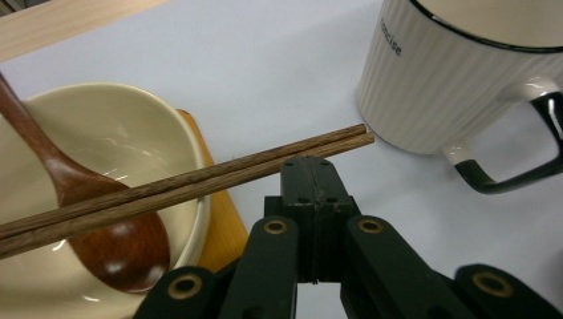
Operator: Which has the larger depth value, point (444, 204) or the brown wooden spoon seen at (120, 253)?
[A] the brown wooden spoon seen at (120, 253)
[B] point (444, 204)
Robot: B
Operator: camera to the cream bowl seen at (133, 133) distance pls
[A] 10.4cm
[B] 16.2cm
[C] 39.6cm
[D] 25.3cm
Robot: B
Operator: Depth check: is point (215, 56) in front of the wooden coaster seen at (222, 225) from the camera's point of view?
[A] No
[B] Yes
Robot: A
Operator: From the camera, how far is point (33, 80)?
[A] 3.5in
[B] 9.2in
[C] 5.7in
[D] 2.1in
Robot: B
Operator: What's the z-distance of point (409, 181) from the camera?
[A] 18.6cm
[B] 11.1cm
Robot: A
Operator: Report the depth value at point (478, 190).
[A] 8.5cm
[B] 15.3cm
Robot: B
